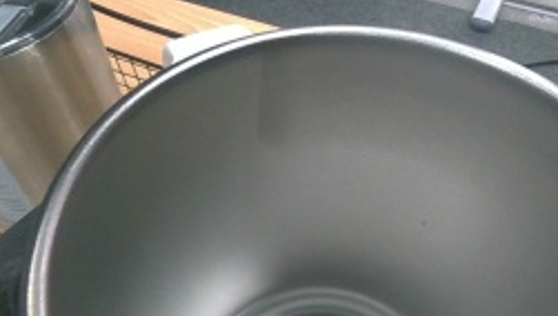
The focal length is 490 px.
How far would I have to move to get from the spot at (510, 183) to the steel cup @ (385, 237) in a straight line? A rough figure will do. Answer: Roughly 3 cm in a straight line.
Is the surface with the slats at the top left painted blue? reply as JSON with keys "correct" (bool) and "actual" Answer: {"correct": false, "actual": "the slats are a light orange-brown wood color"}
Depth ordering question: the spot at (467, 263) in front of the spot at (345, 292) relative to the camera? Answer yes or no. Answer: yes
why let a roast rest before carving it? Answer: Resting helps the meat hold on to its juices, so less runs out when you carve it.
Give me the depth of the spot at (225, 145). A rough figure will do. Answer: It's roughly 10 cm from the lens.
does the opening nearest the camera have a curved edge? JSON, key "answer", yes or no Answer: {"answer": "yes"}
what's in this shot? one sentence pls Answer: A close view down into a round grey metal container with a shiny rim, with another metal container, some wooden slats and a dark grey surface behind it.
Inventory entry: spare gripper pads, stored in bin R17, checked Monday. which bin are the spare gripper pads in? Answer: The spare gripper pads are in bin R17.
In this picture, how far from the camera is the steel cup @ (385, 237)? A rough figure will do. Answer: I'd say 11 cm.
